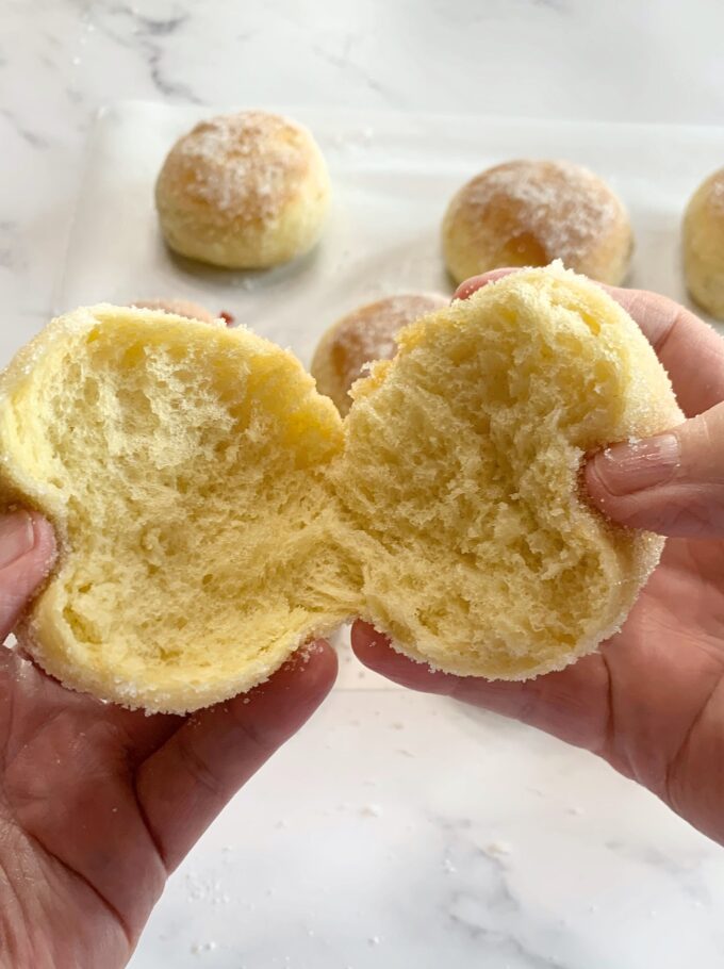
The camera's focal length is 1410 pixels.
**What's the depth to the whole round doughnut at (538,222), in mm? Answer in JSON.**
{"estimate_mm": 549}

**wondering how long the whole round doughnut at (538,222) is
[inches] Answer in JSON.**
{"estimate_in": 3}

